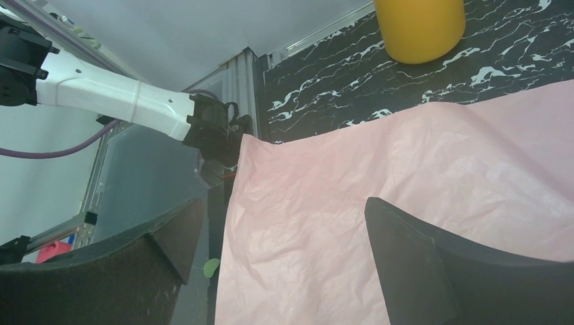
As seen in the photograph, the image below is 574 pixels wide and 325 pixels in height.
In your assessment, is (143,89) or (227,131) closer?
(143,89)

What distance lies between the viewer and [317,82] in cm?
57.6

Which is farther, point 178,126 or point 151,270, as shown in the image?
point 178,126

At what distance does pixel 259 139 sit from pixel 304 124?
0.325ft

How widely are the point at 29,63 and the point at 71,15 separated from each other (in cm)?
35.7

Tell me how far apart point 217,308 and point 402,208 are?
29.9 centimetres

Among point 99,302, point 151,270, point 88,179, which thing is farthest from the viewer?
point 88,179

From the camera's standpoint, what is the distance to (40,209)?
0.899 meters

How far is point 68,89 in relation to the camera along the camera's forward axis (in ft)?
1.253

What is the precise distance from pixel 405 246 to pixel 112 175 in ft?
2.916

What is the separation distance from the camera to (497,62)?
16.28 inches

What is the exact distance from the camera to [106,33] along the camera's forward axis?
665 mm

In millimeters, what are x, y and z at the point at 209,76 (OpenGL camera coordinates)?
(-211, 242, -793)

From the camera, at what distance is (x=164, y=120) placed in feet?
1.486

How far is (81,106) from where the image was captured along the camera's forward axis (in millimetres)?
406

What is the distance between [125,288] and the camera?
78 millimetres

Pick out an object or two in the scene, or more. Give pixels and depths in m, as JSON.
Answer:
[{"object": "vase", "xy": [419, 20], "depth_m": 0.402}]

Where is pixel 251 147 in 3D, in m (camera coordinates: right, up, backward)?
(-0.066, 0.032, -0.537)
